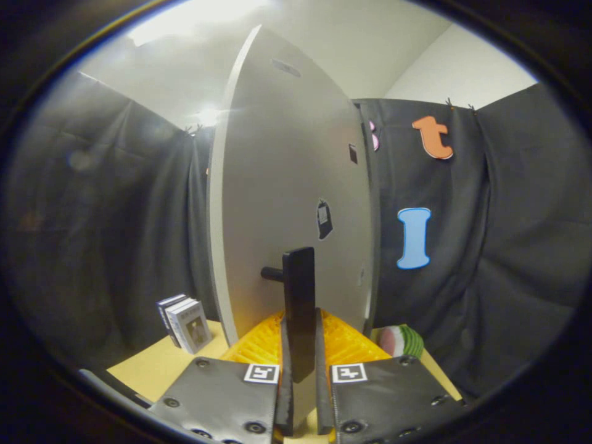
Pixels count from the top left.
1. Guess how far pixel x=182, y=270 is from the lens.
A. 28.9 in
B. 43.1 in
A
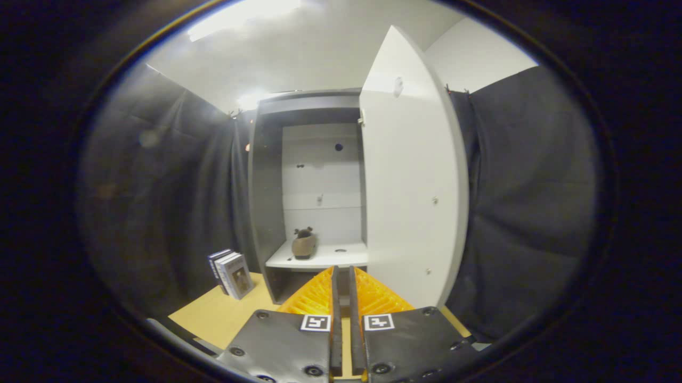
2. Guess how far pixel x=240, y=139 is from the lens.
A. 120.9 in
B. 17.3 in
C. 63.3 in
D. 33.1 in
D
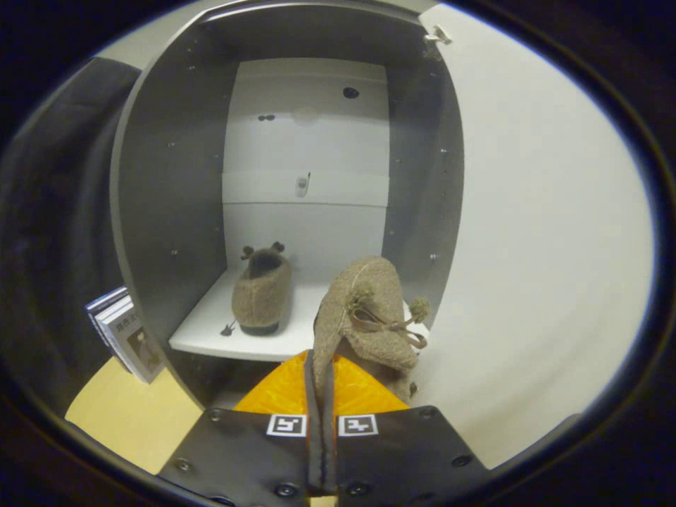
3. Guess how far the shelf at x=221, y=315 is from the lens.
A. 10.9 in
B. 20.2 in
A
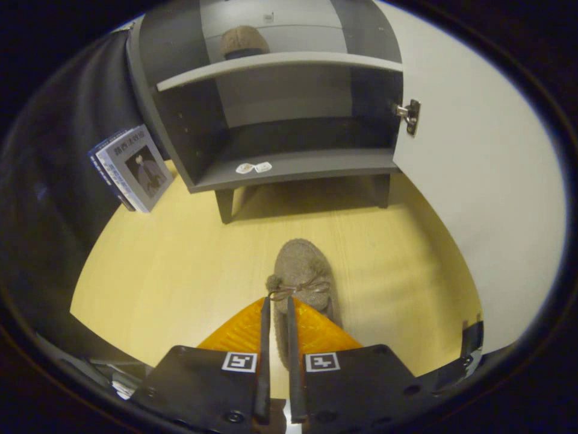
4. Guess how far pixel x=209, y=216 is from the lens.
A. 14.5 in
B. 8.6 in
B
